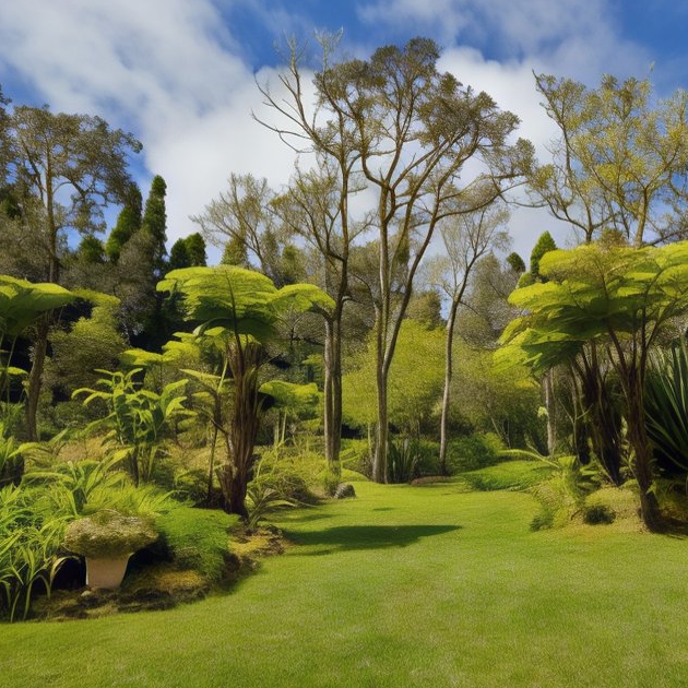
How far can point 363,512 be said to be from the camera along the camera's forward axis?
848cm

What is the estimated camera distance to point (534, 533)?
6048 millimetres

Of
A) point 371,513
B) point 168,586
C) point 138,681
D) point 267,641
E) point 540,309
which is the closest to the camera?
point 138,681

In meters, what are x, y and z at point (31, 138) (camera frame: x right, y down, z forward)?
(-8.31, -5.47, 14.17)

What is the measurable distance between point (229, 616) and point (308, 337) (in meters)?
24.8

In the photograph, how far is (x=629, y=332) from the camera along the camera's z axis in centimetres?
715

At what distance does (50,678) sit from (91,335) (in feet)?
60.7

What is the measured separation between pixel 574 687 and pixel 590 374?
5289 mm

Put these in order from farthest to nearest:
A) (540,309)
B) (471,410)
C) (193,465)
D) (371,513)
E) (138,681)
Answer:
1. (471,410)
2. (193,465)
3. (371,513)
4. (540,309)
5. (138,681)

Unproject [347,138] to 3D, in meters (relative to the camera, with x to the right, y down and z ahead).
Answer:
(0.10, -5.72, 15.03)

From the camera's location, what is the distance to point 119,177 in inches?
627

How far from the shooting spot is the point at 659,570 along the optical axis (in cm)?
420

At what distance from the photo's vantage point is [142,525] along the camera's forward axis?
400 centimetres

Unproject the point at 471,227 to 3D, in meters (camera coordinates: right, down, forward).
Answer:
(4.58, -4.20, 19.69)

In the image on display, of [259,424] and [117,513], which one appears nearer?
[117,513]

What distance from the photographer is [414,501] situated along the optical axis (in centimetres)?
976

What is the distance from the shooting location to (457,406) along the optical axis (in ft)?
72.9

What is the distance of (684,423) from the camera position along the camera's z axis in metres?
6.34

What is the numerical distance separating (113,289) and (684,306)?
20.1 m

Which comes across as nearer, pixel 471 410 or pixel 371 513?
pixel 371 513

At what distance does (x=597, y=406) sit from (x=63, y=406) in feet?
59.3

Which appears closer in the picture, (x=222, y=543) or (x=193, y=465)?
(x=222, y=543)

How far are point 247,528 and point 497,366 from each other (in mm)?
4571
